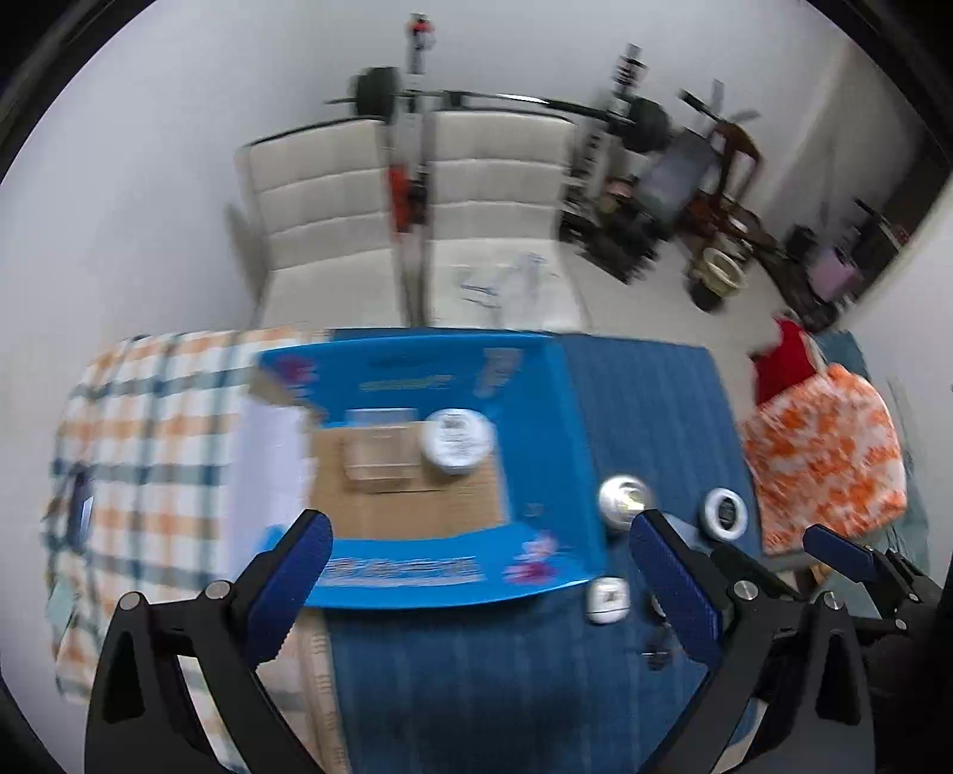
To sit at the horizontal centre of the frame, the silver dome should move left.
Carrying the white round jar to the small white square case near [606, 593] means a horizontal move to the right in the frame.
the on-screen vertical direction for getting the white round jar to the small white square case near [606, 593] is down
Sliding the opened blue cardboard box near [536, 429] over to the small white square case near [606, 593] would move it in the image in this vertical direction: down.
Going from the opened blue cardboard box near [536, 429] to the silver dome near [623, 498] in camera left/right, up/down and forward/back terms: 10 centimeters to the right, 8 centimeters down and 0 centimeters forward.
